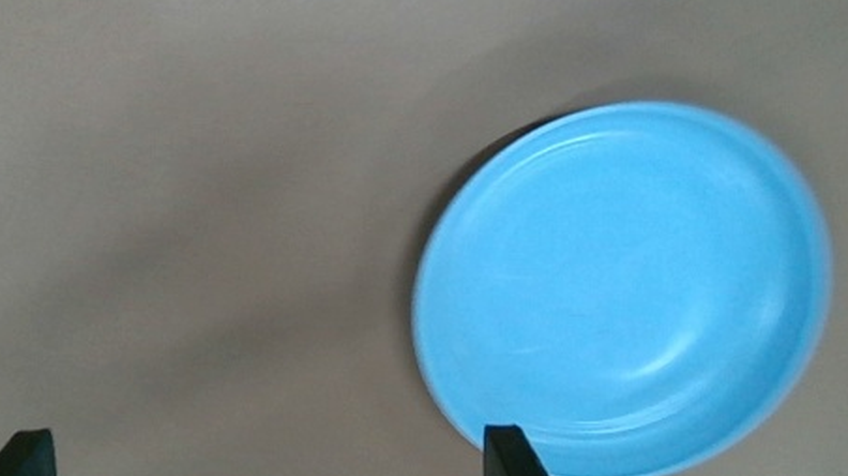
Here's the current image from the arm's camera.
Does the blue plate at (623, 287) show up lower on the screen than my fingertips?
No.
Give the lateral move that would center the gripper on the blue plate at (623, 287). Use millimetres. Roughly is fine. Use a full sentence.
Seen from the wrist camera, the blue plate is offset from the fingertips by 168mm right.
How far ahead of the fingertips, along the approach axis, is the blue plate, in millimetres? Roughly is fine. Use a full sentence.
The forward distance from the fingertips along the gripper's axis to the blue plate is 201mm.
